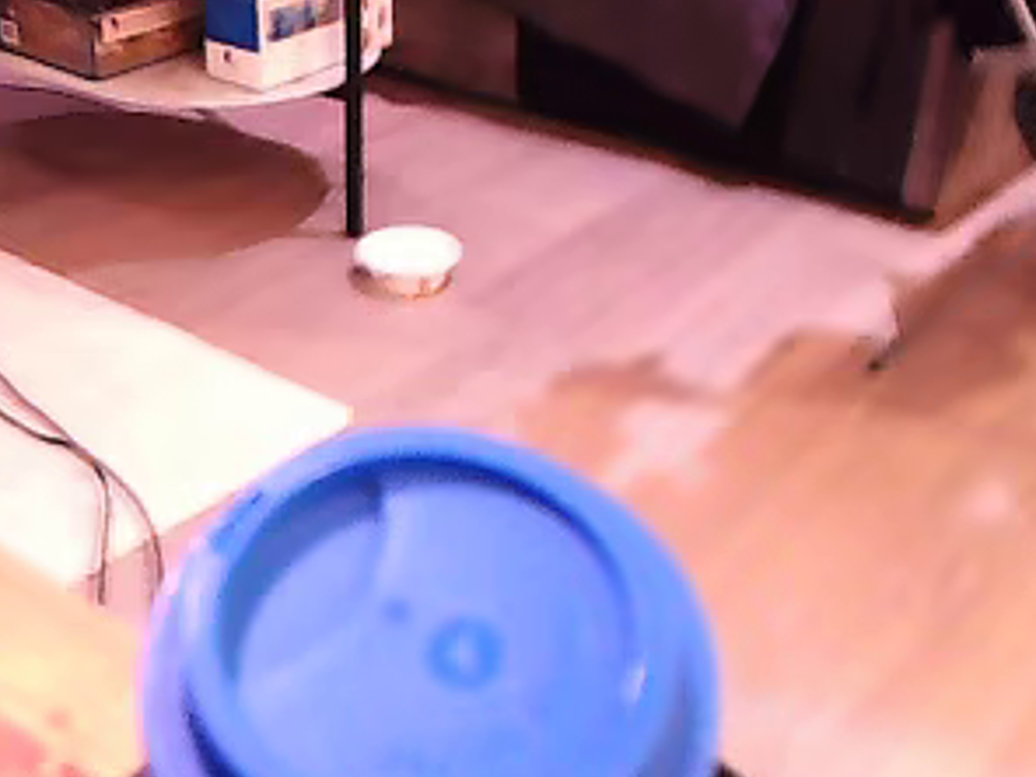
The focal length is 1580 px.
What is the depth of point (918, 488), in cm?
172.2
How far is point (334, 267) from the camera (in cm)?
217.8
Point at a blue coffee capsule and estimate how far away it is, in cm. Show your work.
Pixel: (432, 680)
Endpoints: (141, 694), (715, 694)
Span in the image = 715 - 141 = 574 px
True span ≈ 3.6 cm
Distance from the camera = focal length * true span / span in the image = 1580 * 3.6 / 574 = 9.9 cm
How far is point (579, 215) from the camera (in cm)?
233.6
